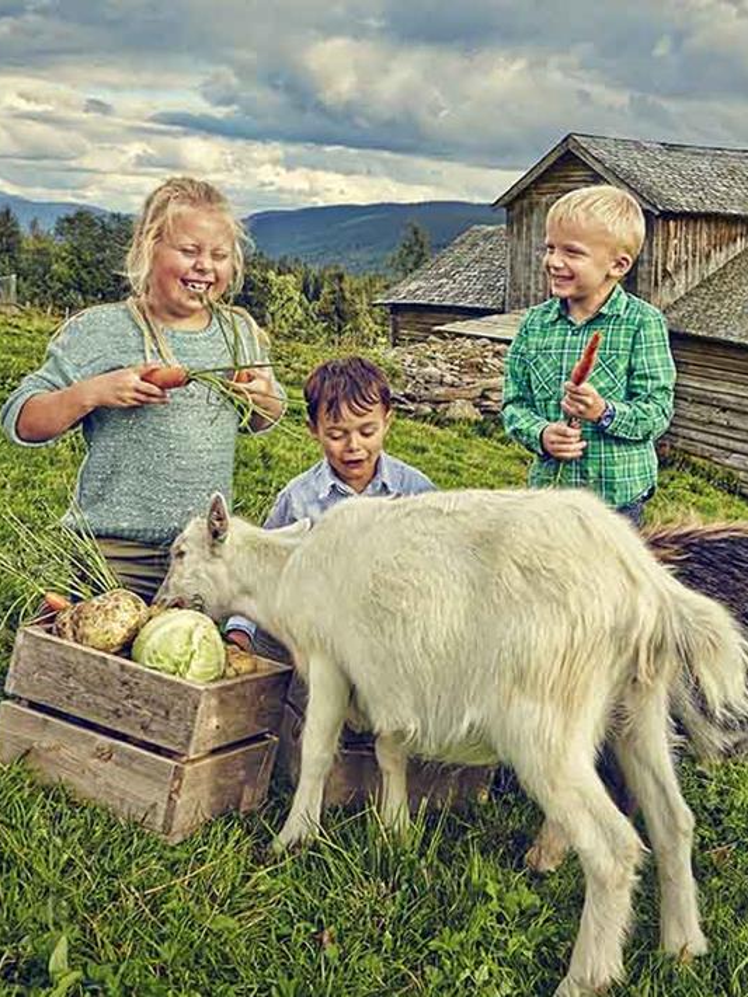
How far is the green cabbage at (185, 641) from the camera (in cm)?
375.0
